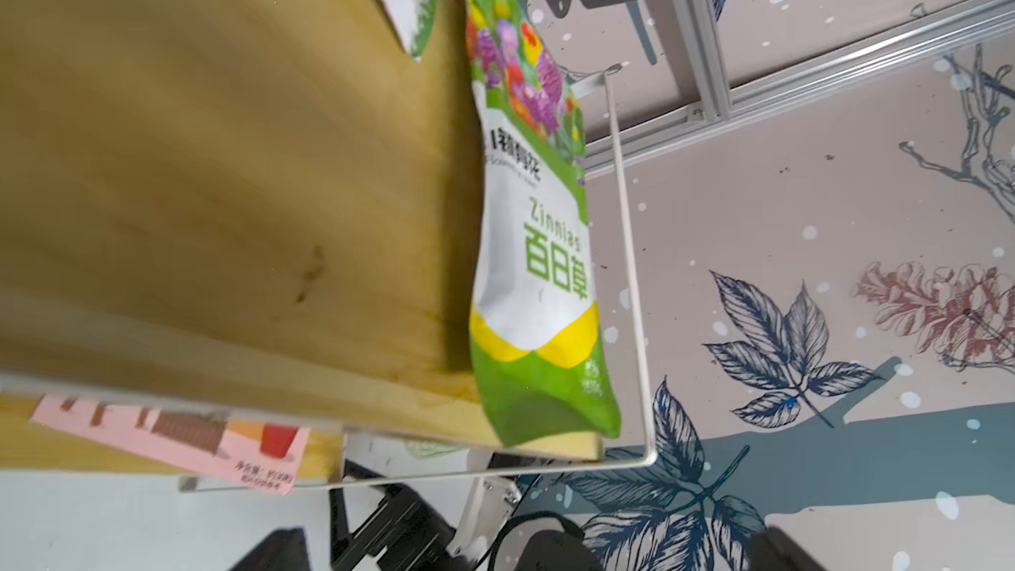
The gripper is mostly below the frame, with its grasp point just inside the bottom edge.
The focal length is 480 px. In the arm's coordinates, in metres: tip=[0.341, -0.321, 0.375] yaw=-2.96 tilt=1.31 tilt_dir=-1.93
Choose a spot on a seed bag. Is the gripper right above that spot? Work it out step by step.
Seed bag: at (542, 378)
Going straight down, the gripper lands at: (416, 547)
Gap right in the image ≈ 0.047 m
Gap up in the image ≈ 0.048 m
Image right, in the arm's axes = (cos(yaw), sin(yaw)) = (cos(-2.96), sin(-2.96)) = (-0.984, -0.181)
Image up, in the arm's axes = (-sin(yaw), cos(yaw)) = (0.181, -0.984)
Move = gap right × image right + gap up × image up = 0.047 × (-0.984, -0.181) + 0.048 × (0.181, -0.984) = (-0.038, -0.056) m
New position = tip + move = (0.341, -0.321) + (-0.038, -0.056) = (0.303, -0.377) m
Distance to move = √((-0.038)² + (-0.056)²) = 0.068 m
Lined up (within 0.02 m)? 0.068 ≥ 0.02, so no
